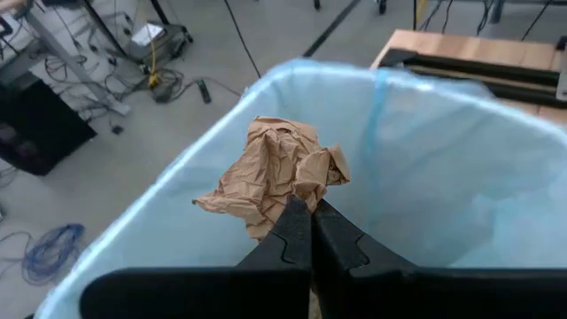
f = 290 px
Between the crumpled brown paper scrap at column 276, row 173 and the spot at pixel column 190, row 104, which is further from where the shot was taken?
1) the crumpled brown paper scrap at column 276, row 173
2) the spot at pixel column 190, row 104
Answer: 2
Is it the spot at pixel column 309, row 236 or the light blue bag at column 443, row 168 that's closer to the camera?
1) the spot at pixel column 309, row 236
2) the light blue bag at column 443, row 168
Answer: 1
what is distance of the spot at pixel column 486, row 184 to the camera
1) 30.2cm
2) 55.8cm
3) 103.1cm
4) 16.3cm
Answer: 4
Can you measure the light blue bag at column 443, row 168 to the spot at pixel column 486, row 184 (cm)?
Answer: 2.5cm
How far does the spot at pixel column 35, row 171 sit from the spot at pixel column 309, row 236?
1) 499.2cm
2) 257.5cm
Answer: 2
